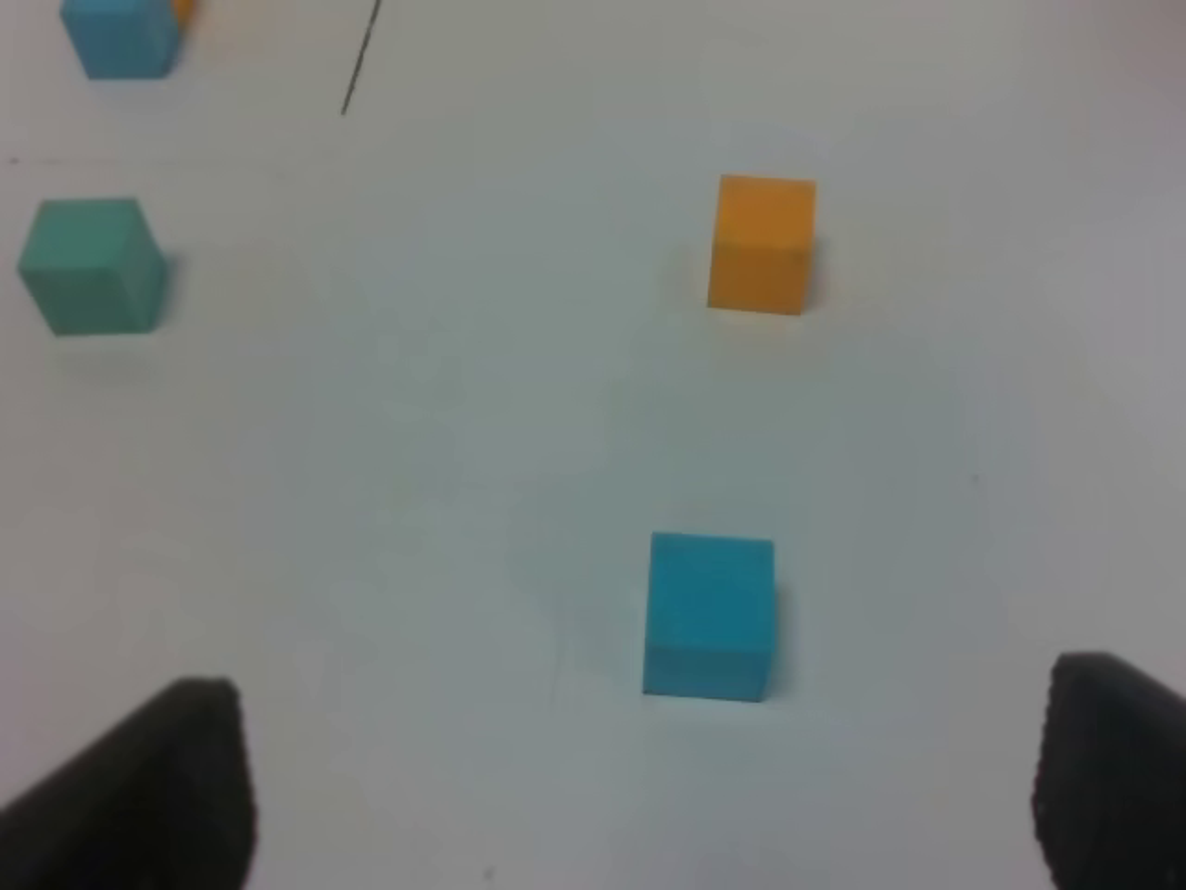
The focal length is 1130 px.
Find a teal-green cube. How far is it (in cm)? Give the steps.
Position in the image: (91, 266)
Endpoints: (19, 267), (167, 267)
Apparent size = 167 − 19 = 148 px
Real size ≈ 6.3 cm
Distance = focal length × real size ÷ apparent size = 1130 × 6.3 ÷ 148 = 48.1 cm
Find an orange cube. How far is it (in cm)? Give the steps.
Position in the image: (764, 243)
Endpoints: (757, 312), (769, 179)
Apparent size = √((769 − 757)² + (312 − 179)²) = 134 px
Real size ≈ 5.6 cm
Distance = focal length × real size ÷ apparent size = 1130 × 5.6 ÷ 134 = 47.2 cm
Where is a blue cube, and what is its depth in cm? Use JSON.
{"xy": [708, 616], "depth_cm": 36.1}
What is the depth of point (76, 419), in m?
0.462
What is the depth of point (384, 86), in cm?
59.8
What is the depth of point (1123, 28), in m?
0.621
